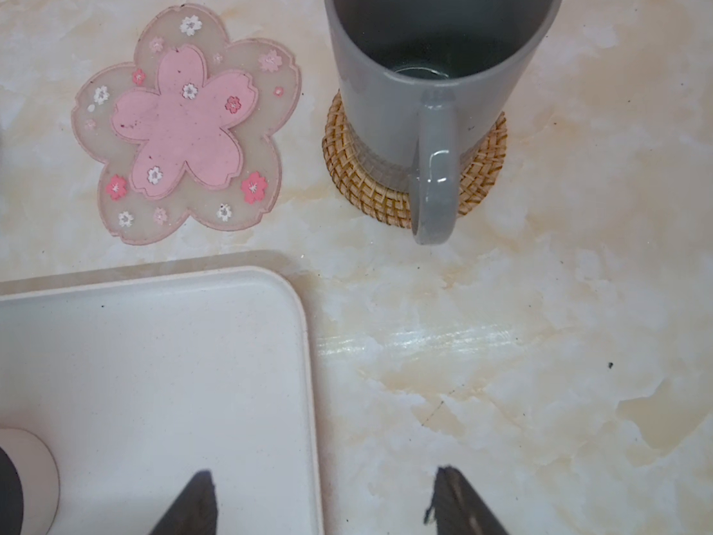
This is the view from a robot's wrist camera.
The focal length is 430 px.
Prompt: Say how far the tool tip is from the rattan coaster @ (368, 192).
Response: Something like 18.4 centimeters.

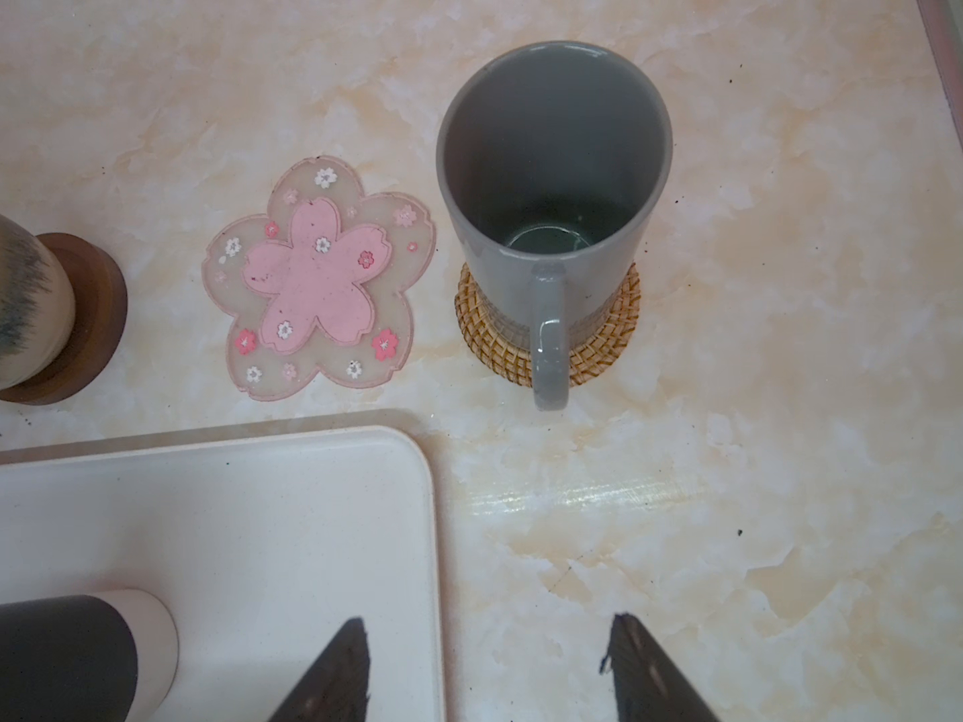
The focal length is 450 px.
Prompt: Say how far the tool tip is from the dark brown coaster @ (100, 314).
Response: Something like 33.0 centimeters.

